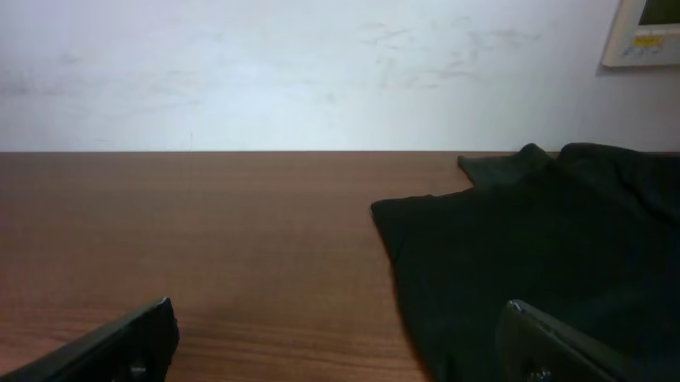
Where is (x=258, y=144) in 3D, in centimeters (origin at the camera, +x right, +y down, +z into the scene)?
(-14.9, -8.5, 65.7)

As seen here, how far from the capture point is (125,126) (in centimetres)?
66.0

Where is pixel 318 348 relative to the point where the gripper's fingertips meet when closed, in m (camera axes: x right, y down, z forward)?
(-0.015, 0.096, 0.188)

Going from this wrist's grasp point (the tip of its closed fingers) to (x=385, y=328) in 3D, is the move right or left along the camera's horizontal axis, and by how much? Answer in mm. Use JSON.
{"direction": "right", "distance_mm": 42}

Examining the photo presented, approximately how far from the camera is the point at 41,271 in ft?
1.260

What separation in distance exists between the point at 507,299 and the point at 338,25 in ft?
1.503

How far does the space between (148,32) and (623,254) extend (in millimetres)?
731

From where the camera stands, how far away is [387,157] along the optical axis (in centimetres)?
61.3

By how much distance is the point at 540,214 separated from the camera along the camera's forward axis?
0.421m

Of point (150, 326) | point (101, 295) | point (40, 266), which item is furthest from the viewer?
point (40, 266)

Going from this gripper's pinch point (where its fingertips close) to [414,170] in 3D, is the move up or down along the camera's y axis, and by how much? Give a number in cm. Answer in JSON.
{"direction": "up", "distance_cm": 6.6}

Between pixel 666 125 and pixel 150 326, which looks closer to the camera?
pixel 150 326

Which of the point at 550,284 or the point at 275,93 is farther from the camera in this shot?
the point at 275,93

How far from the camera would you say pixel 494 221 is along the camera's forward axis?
0.415 metres

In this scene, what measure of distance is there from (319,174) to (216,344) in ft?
1.062

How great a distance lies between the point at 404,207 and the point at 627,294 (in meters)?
0.238

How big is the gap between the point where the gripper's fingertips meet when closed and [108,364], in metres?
0.053

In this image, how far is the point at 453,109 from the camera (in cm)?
59.8

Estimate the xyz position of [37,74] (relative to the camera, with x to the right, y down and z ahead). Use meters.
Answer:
(-0.545, -0.210, 0.622)

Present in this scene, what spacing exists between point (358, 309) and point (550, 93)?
50.5cm

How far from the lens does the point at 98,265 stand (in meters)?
0.387

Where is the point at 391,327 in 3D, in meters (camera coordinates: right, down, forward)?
(0.047, 0.119, 0.297)

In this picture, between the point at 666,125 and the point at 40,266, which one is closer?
the point at 40,266

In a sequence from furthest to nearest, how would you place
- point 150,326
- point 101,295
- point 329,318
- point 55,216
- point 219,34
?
point 219,34, point 55,216, point 101,295, point 329,318, point 150,326

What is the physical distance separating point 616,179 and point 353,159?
1.268ft

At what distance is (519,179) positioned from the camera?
0.508 metres

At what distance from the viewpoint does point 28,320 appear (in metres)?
0.322
